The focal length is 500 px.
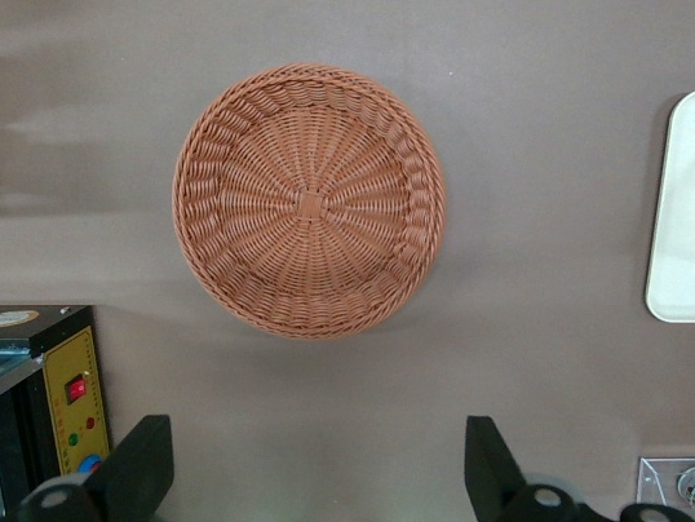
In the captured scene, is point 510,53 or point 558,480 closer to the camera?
point 510,53

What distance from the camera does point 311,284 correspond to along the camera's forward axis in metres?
0.60

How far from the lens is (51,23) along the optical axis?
22.21 inches

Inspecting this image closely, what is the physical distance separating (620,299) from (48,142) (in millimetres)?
704

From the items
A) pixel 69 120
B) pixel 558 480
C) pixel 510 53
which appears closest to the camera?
pixel 510 53

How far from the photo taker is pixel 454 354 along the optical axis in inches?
24.40

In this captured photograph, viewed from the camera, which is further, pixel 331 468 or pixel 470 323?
pixel 331 468

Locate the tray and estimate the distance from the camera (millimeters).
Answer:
[691, 271], 578 millimeters

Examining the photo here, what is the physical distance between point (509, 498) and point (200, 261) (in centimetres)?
49.5

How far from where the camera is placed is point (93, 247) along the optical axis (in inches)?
24.27

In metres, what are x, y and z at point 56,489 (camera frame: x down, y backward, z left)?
(0.050, -0.111, 0.064)

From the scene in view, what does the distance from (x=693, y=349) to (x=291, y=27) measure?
2.001 ft

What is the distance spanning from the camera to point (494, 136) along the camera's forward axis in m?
0.56

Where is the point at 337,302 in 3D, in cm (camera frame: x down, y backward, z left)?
(4.9, -58.8, 1.1)

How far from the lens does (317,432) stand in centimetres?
65.3

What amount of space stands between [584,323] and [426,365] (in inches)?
7.82

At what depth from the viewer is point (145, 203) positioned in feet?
1.97

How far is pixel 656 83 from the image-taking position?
1.771 feet
